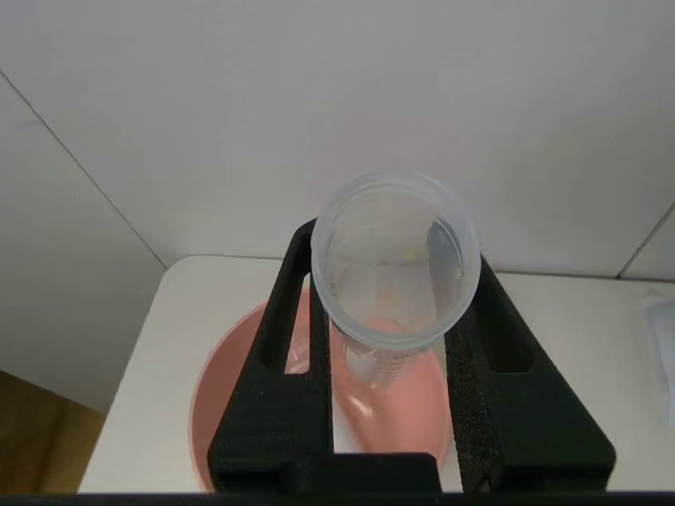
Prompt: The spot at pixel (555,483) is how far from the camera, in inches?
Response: 2.5 inches

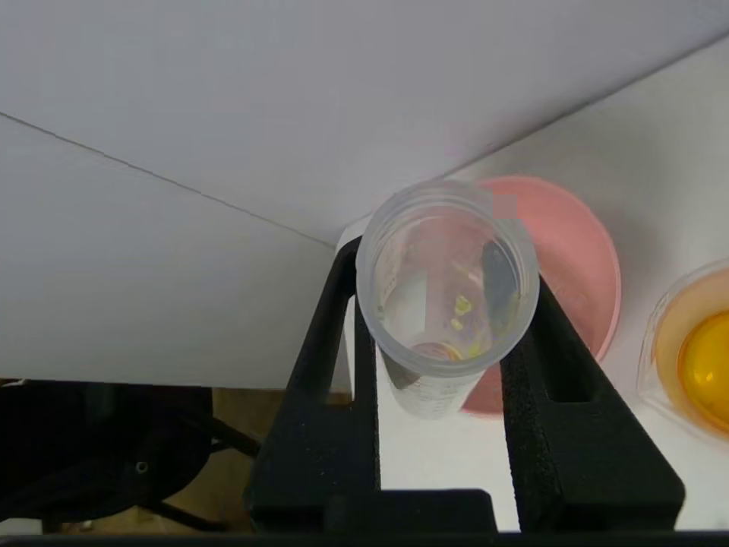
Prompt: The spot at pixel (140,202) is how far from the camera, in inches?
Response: 15.2 inches

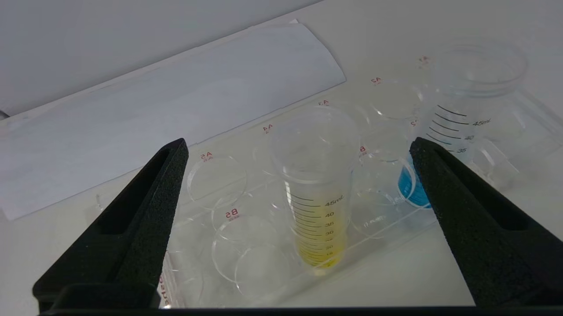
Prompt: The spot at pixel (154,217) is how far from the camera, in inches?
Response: 3.4 inches

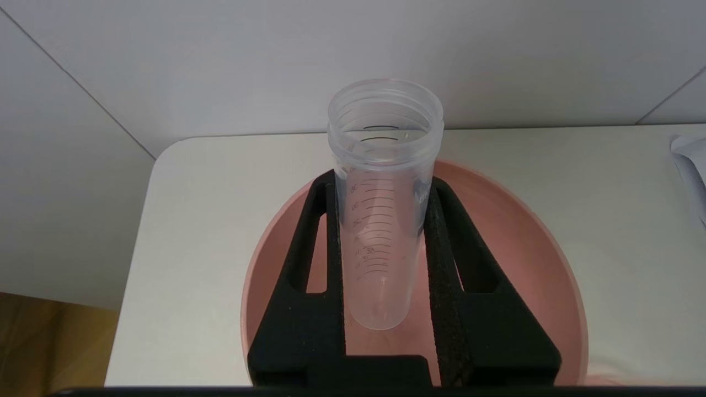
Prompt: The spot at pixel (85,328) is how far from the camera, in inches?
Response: 36.9 inches

